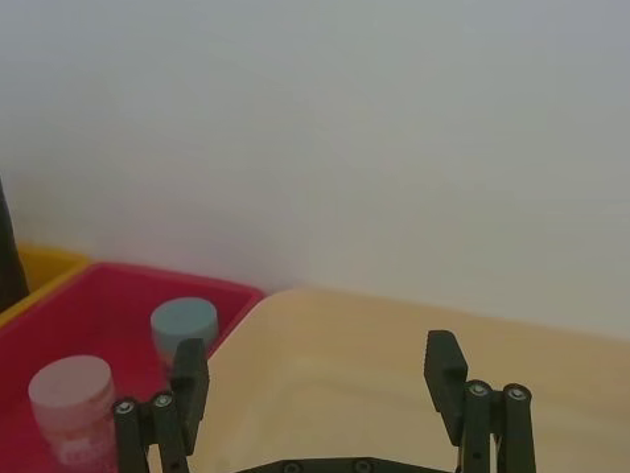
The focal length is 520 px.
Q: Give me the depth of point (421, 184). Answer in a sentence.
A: The depth of point (421, 184) is 38.2 cm.
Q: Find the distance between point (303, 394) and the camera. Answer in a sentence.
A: Point (303, 394) appears at a camera distance of 42.6 cm.
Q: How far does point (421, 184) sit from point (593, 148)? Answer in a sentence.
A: The segment joining point (593, 148) and point (421, 184) has a length of 11.1 cm.
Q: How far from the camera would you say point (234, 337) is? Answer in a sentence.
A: Relative to the camera, point (234, 337) sits at a depth of 38.0 cm.
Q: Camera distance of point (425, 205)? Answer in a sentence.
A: The photo places point (425, 205) at a depth of 38.7 cm.
